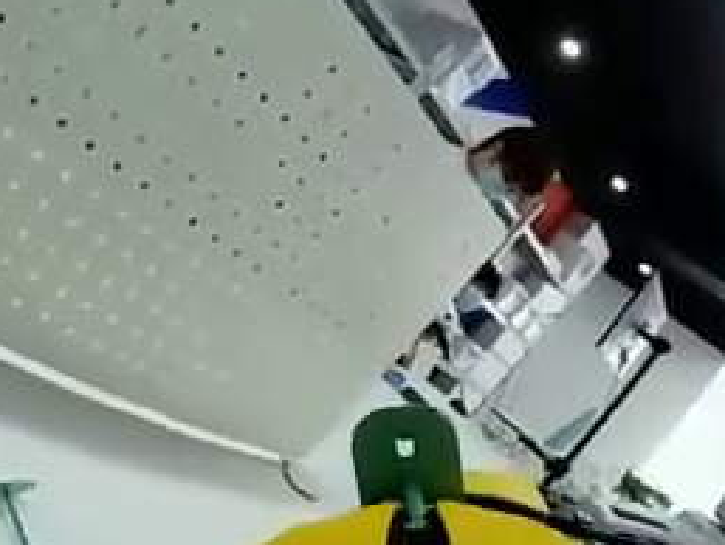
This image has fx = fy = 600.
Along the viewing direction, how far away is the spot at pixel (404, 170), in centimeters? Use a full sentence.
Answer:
Along the camera's viewing axis, the spot at pixel (404, 170) is 52.5 cm out.
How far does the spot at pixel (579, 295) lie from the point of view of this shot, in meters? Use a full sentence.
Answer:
Measured from the camera, the spot at pixel (579, 295) is 5.444 m away.
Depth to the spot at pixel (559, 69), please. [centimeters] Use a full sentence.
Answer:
The spot at pixel (559, 69) has a depth from the camera of 387.5 cm.
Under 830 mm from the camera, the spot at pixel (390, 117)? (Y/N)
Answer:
Y
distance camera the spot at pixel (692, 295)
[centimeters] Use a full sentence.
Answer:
The depth of the spot at pixel (692, 295) is 500.8 cm.
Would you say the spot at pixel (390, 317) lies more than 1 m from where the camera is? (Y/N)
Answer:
N
